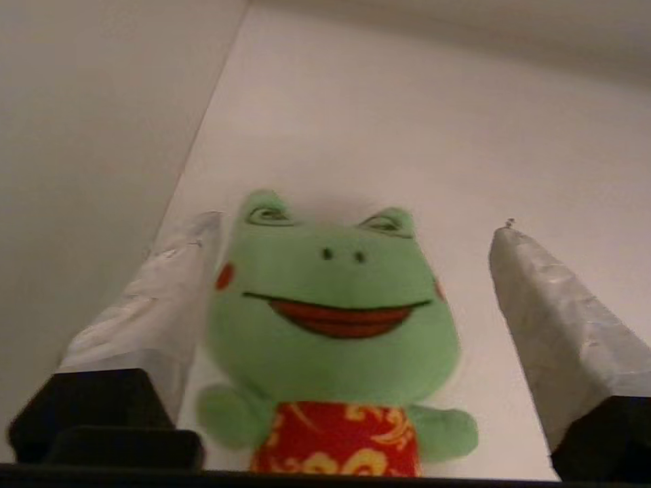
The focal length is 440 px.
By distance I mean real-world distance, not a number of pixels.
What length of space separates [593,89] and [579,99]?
24mm

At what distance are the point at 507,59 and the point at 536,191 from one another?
0.146 metres

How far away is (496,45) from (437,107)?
4.46 inches

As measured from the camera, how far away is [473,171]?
1.019ft

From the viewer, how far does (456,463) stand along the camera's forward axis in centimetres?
22.0

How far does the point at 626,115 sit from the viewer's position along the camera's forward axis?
0.373 metres

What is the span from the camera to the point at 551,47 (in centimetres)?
40.2

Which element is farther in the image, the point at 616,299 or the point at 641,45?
the point at 641,45

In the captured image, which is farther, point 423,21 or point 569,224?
point 423,21

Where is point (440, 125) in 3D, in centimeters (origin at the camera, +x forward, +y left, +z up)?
(33.0, -8.5, 8.8)

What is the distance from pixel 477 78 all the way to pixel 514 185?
0.111 metres

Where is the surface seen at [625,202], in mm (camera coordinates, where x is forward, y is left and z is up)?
(320, -216, 30)

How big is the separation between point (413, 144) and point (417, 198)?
0.048m

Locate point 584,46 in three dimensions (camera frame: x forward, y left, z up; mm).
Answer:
(397, -230, 176)

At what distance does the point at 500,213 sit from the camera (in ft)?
0.968

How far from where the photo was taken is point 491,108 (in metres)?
0.349

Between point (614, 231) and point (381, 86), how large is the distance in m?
0.195

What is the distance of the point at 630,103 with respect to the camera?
38.3 centimetres

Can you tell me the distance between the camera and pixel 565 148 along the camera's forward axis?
1.112 feet

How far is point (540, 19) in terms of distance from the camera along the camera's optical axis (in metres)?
0.389
